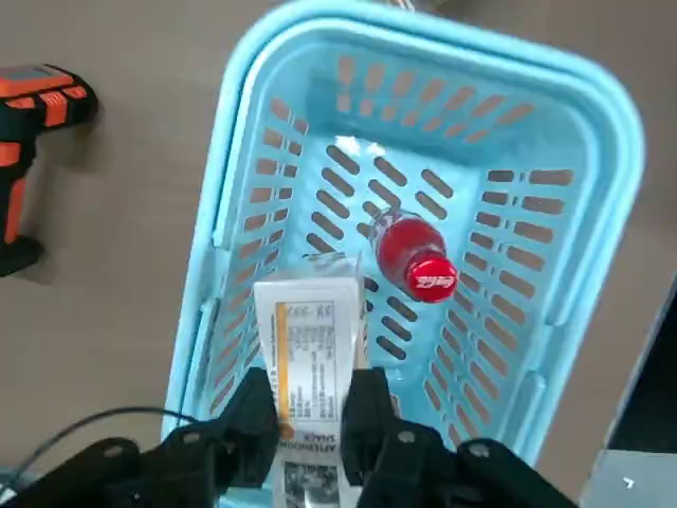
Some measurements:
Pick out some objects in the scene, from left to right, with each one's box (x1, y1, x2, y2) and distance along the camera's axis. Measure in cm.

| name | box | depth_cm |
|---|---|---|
| orange black power drill | [0, 65, 98, 277] | 32.5 |
| blue plastic basket | [167, 1, 643, 462] | 30.3 |
| red bottle | [370, 208, 457, 303] | 24.1 |

